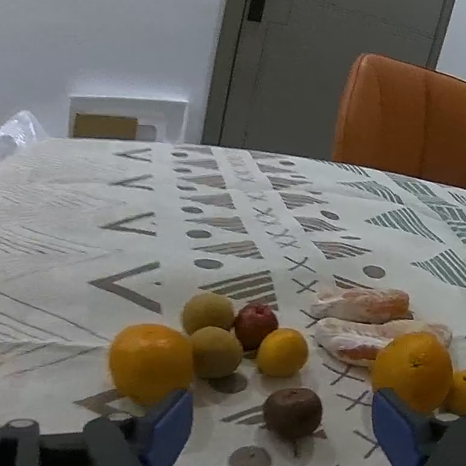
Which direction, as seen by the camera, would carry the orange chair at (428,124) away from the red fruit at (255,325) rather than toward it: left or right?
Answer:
right
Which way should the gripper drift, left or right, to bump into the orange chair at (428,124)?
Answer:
right
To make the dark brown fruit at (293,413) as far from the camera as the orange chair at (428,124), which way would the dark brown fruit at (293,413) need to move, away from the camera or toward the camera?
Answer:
away from the camera
